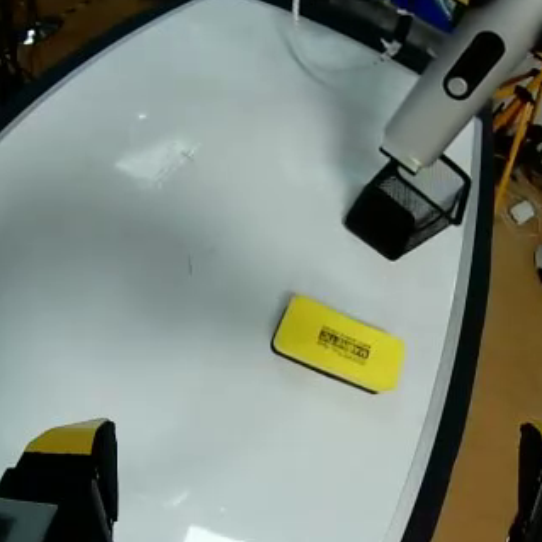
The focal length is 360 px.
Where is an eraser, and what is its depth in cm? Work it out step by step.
Pixel: (340, 344)
Endpoints: (280, 320), (400, 373)
Span in pixels = sqrt((400 - 280)**2 + (373 - 320)**2) = 131 px
True span ~ 11.1 cm
Distance from the camera = focal length * true span / span in pixels = 360 * 11.1 / 131 = 30.5 cm
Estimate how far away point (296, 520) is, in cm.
23.9
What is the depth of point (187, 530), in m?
0.209
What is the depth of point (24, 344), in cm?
22.2
